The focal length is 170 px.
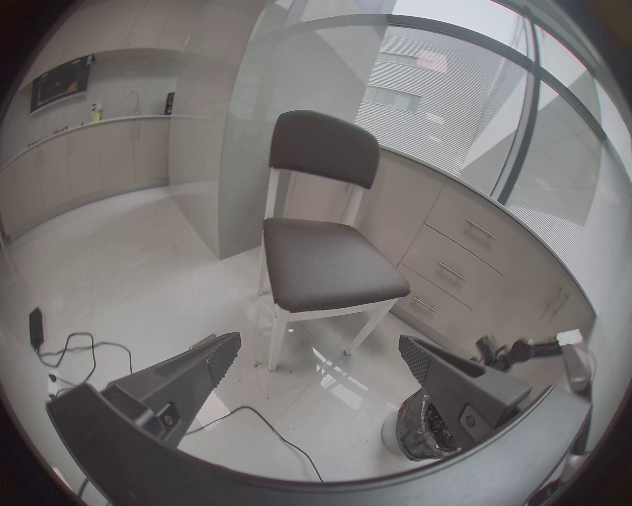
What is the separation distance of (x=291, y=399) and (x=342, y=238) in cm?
58.4

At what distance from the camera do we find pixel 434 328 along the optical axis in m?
0.78

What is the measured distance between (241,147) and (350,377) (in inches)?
42.90

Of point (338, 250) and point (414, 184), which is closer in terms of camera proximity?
point (338, 250)

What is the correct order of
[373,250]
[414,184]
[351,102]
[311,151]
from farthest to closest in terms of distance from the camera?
1. [351,102]
2. [414,184]
3. [373,250]
4. [311,151]

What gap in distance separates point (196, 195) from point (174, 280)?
514 mm

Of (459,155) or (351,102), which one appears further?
(351,102)

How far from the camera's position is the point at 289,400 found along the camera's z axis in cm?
47.4

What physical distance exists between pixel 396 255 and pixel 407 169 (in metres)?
0.41

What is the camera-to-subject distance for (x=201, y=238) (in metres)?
1.00

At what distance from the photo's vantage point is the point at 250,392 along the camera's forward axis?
45.6cm

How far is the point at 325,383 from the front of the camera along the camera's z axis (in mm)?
555

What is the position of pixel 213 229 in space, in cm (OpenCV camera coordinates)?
(-55.6, -12.6, 83.4)

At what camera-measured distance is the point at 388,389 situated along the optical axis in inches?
22.65

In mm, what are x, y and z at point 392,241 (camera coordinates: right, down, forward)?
(369, -55, 791)

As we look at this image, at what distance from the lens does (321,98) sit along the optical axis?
792 mm

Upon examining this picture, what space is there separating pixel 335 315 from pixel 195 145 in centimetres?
110.1

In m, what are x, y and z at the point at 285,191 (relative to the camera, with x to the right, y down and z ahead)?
(-0.198, -0.391, 1.045)

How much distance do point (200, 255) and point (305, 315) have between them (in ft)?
2.85

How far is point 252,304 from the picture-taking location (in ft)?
2.48

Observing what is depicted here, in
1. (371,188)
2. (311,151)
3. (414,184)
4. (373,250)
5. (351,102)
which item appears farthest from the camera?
(351,102)

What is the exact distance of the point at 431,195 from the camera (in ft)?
2.04

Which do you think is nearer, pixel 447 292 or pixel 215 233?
pixel 447 292
